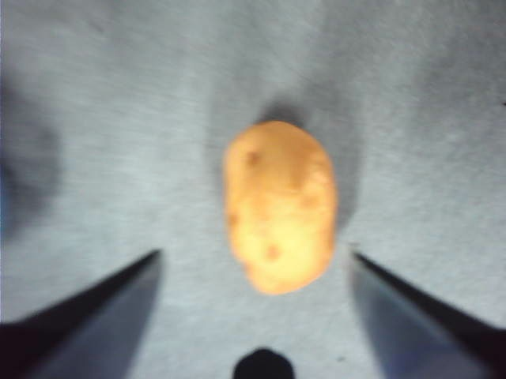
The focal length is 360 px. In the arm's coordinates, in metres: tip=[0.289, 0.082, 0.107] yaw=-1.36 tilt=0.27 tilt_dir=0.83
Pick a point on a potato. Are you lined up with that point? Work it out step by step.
Potato: pixel (280, 206)
Spot straight below the gripper: (270, 230)
Gap right in the picture: about 0.004 m
Gap up in the picture: about 0.013 m
Picture right, in the arm's axes = (cos(yaw), sin(yaw)) = (cos(-1.36), sin(-1.36)) = (0.209, -0.978)
Picture up, in the arm's axes = (-sin(yaw), cos(yaw)) = (0.978, 0.209)
Move = gap right * picture right + gap up * picture up = 0.004 * (0.209, -0.978) + 0.013 * (0.978, 0.209) = (0.014, -0.001) m
New position = tip + move = (0.289, 0.082) + (0.014, -0.001) = (0.303, 0.081) m
Distance to move = sqrt(0.014^2 + (-0.001)^2) = 0.014 m
Lined up (within 0.02 m)? 0.014 < 0.02, so yes
